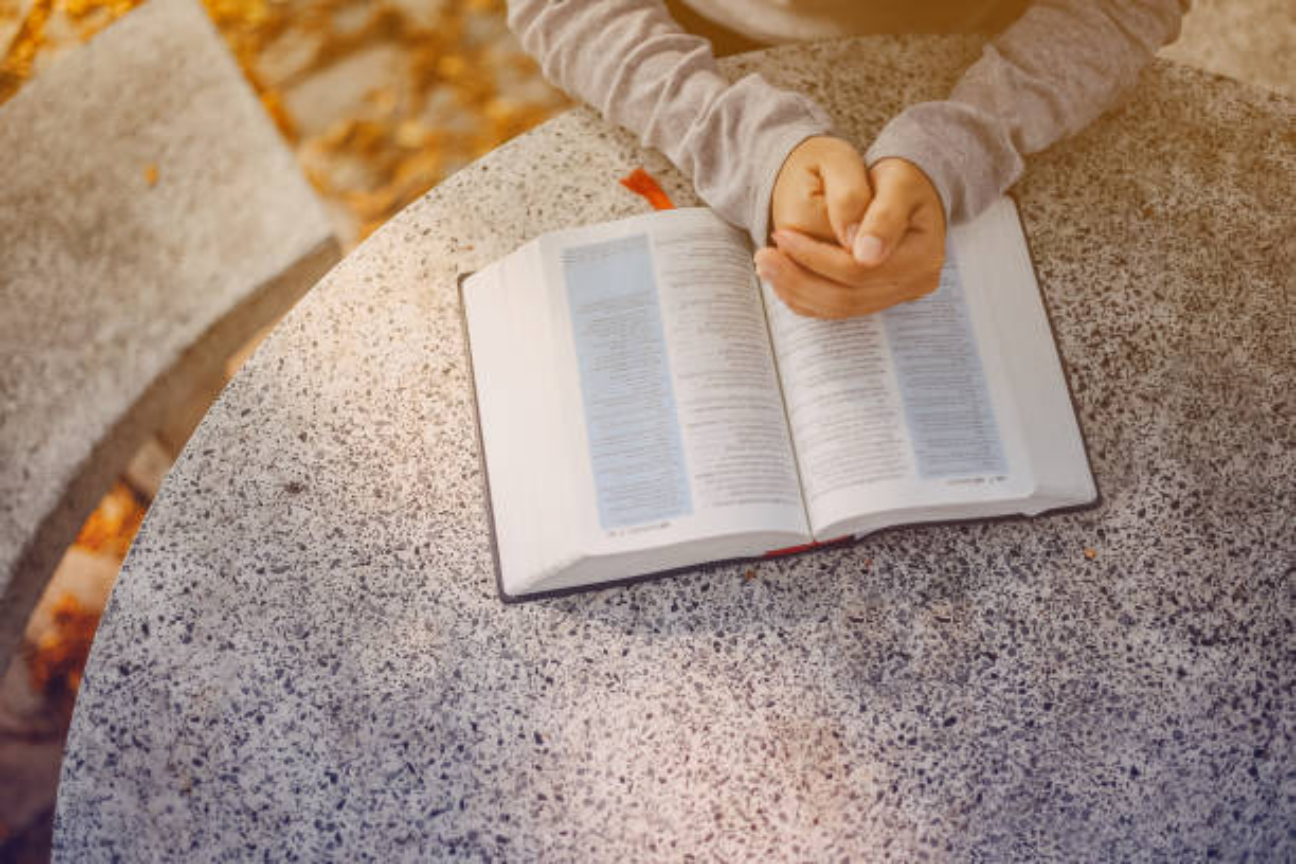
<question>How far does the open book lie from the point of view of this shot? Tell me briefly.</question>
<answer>It's about 55.3 centimeters away.</answer>
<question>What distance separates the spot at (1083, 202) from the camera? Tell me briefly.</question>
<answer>It's about 64.3 centimeters away.</answer>
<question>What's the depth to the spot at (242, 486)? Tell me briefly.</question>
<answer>60.2 centimeters from the camera.</answer>
